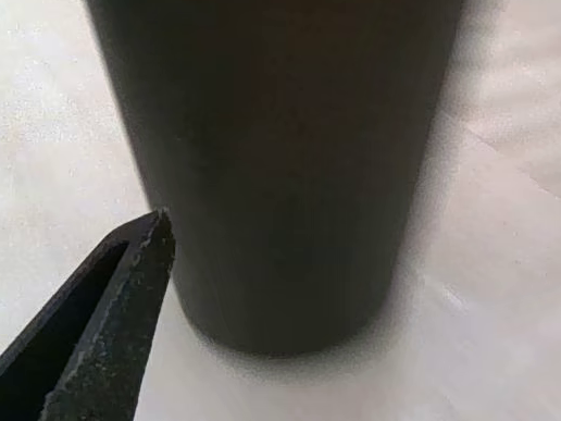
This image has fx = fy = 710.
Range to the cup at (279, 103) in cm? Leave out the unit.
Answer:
12.8
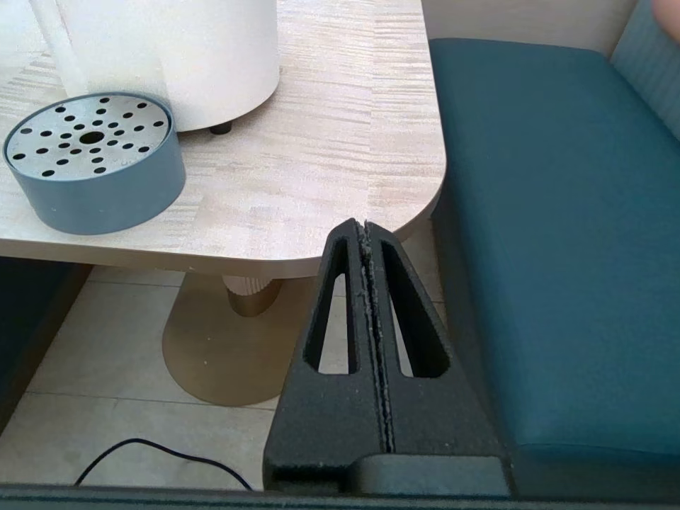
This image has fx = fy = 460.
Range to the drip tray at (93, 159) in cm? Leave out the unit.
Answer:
31.4
